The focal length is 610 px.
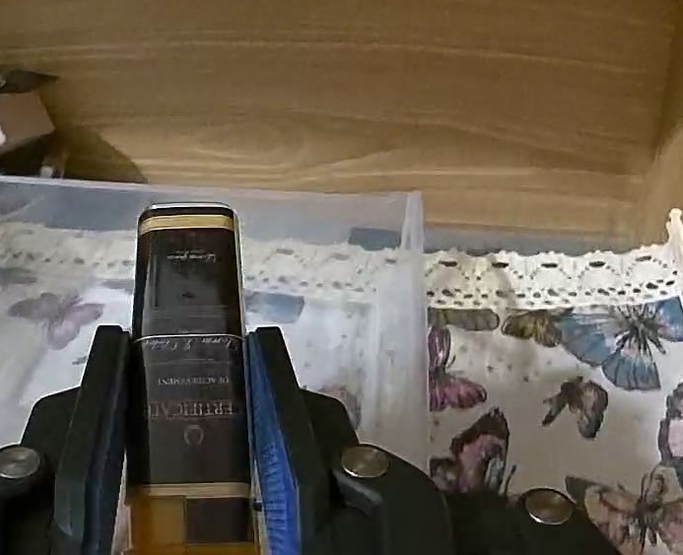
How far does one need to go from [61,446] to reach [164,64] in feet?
1.103

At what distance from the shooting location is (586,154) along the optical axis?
15.32 inches

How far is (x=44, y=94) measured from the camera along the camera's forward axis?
1.237ft

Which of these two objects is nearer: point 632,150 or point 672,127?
point 672,127

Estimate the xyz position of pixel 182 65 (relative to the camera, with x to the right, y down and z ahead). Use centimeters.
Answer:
(-9.9, -13.6, 36.5)

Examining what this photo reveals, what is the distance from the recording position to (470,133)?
388mm

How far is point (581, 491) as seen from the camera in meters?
0.255

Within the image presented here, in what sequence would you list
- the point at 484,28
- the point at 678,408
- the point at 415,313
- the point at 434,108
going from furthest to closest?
the point at 434,108, the point at 484,28, the point at 678,408, the point at 415,313

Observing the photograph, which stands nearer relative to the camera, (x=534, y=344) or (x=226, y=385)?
(x=226, y=385)

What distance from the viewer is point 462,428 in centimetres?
28.6

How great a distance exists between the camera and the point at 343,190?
418 mm

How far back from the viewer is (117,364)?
98 millimetres

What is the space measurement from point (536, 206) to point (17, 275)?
1.153ft

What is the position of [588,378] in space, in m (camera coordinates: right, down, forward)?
(0.136, 0.056, 0.310)

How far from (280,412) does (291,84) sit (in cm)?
31.5

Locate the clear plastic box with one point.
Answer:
[386,336]

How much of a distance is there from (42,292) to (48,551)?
12.28 inches

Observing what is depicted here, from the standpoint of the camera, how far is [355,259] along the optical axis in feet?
1.169
